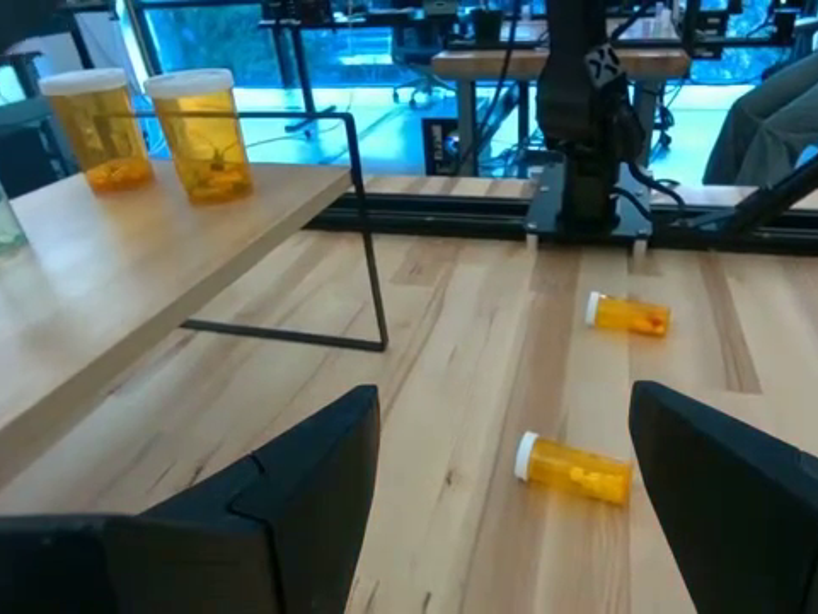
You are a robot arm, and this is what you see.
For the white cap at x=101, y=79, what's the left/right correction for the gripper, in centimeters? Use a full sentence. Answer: The lateral offset of the white cap at x=101, y=79 from the gripper fingertips is 21.7 centimeters to the left.
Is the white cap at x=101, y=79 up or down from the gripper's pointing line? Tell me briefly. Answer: Go up.
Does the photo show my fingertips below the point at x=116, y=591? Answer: No.
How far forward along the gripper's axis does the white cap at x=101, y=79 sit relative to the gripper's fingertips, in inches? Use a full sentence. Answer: The forward offset of the white cap at x=101, y=79 from the gripper's fingertips along the gripper's pointing direction is 9.8 inches.
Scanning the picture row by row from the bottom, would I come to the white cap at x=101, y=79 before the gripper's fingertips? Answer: No.
